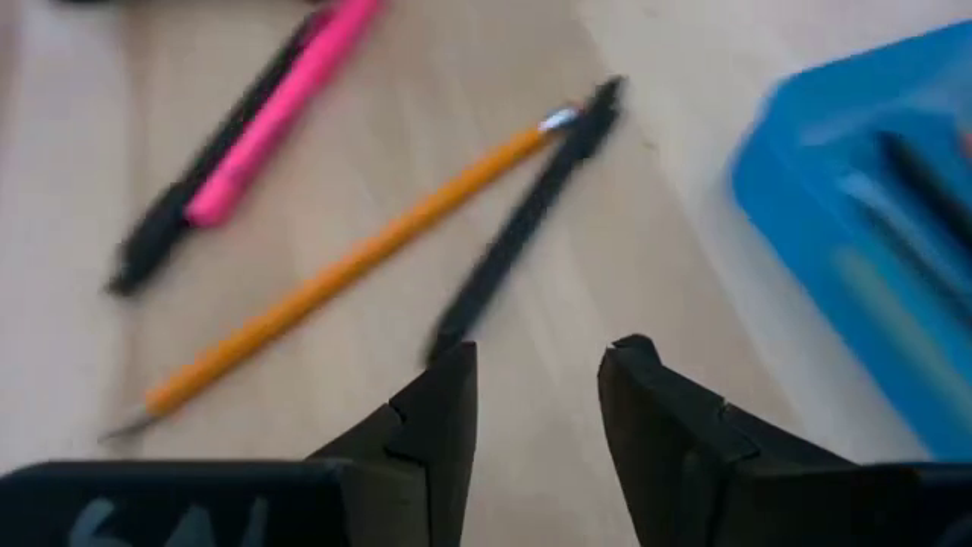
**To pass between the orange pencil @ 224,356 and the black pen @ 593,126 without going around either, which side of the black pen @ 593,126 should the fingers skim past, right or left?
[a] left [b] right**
a

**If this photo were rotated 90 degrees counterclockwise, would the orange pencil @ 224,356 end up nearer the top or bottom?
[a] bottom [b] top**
a

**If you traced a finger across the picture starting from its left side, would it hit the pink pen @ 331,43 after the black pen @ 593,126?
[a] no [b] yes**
a

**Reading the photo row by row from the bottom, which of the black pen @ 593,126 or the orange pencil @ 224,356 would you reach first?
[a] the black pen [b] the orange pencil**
b

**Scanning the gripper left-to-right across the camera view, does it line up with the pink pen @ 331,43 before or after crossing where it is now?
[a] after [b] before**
b

